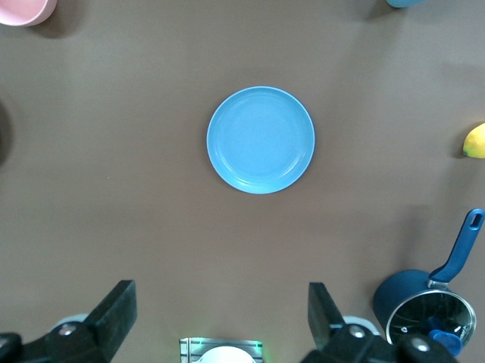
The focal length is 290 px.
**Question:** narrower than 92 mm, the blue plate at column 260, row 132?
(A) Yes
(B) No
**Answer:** B

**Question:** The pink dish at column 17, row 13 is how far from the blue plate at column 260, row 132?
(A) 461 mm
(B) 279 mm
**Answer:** A

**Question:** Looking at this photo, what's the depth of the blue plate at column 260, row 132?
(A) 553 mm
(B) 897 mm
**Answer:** A

